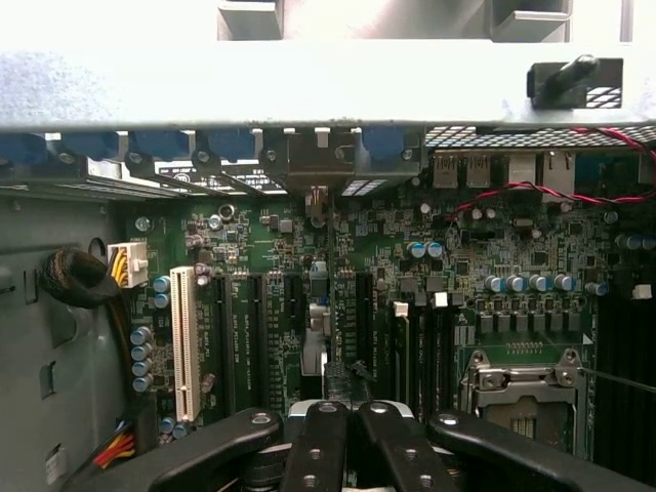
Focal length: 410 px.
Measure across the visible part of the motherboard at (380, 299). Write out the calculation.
Physical size ≈ 27.4 cm
Opposite edges: (130, 290), (596, 307)
Apparent size = √((596 - 130)² + (307 - 290)²) = 466 px
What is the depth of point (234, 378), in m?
0.236
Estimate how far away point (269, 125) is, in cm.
8.2
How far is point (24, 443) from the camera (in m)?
0.161
